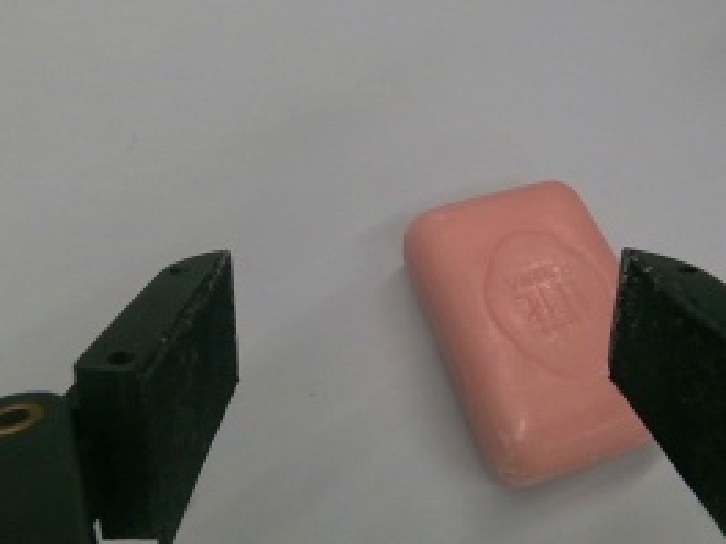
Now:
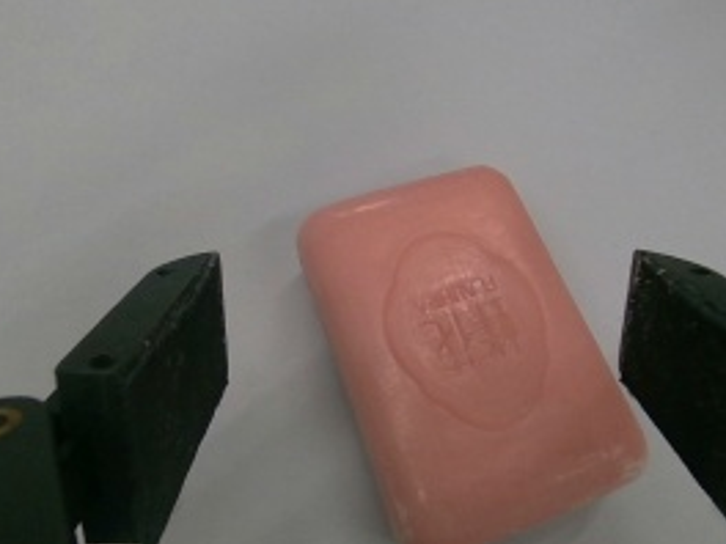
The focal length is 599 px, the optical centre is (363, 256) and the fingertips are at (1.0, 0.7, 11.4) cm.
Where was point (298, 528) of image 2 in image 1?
[405, 465]
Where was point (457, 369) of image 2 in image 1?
[545, 332]
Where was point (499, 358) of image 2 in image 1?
[577, 325]
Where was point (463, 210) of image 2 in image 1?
[542, 213]
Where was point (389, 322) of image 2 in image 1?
[488, 296]
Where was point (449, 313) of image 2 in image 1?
[536, 290]
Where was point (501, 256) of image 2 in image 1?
[574, 249]
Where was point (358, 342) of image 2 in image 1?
[464, 311]
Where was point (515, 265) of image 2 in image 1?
[585, 256]
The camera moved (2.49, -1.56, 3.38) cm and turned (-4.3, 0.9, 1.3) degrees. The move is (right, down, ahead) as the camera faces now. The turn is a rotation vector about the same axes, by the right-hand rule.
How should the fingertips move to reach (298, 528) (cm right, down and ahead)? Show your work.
In image 1: (405, 465)
Lens distortion: small
Without the rotation = (405, 465) rotated by (4.3, -0.9, -1.3) degrees = (399, 415)
Disparity in y = 415 - 528 = -113 px
Pixels from centre = 415 - 256 = 159 px
Depth = (focal length · move down - pixels from centre · move ahead) / disparity = (599 · (-1.56) - 159 · 3.38) / (-113) = (-934.44 - 537.42) / (-113) = -1471.86 / (-113) = 13.0 cm
Right of the camera = (x - centre x) · depth / focal length = (298 - 363) · 13.0 / 599 = -1.4 cm
Down from the camera = (y - centre y) · depth / focal length = (528 - 256) · 13.0 / 599 = 5.9 cm
From the fingertips = (right, down, depth) - fingertips = (-1.4, 5.9, 13.0) - (1.0, 0.7, 11.4) = (-2.4, 5.2, 1.6) cm
If I closed now, would that point be between the fingertips? no
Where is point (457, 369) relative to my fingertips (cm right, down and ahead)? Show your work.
In image 1: (545, 332)
Lens distortion: small
Without the rotation = (545, 332) rotated by (4.3, -0.9, -1.3) degrees = (535, 282)
Disparity in y = 282 - 369 = -87 px
Pixels from centre = 282 - 256 = 26 px
Depth = (focal length · move down - pixels from centre · move ahead) / disparity = (599 · (-1.56) - 26 · 3.38) / (-87) = (-934.44 - 87.88) / (-87) = -1022.32 / (-87) = 11.8 cm
Right of the camera = (x - centre x) · depth / focal length = (457 - 363) · 11.8 / 599 = 1.9 cm
Down from the camera = (y - centre y) · depth / focal length = (369 - 256) · 11.8 / 599 = 2.2 cm
From the fingertips = (right, down, depth) - fingertips = (1.9, 2.2, 11.8) - (1.0, 0.7, 11.4) = (0.9, 1.5, 0.4) cm
If I closed now, would that point be between the fingertips? maybe
